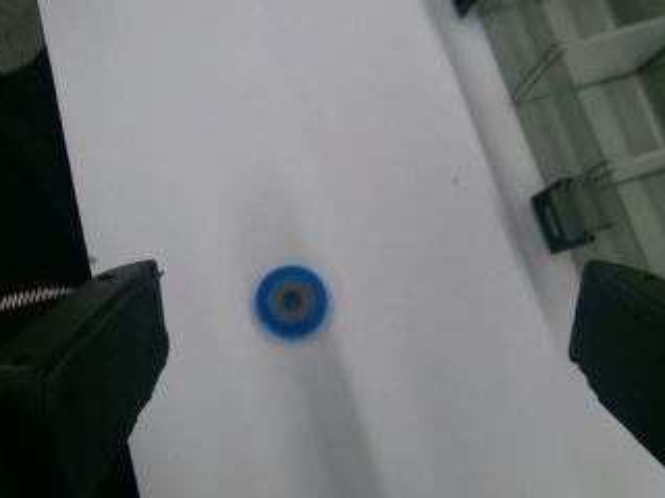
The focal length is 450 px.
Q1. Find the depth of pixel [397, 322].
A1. 18.9 cm.

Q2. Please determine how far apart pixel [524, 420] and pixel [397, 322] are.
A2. It comes to 6.5 cm.

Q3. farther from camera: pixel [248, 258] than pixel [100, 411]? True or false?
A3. true

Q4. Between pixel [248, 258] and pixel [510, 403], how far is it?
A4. Roughly 12.4 cm in a straight line.

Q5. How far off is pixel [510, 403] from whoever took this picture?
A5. It's roughly 18.6 cm from the lens.

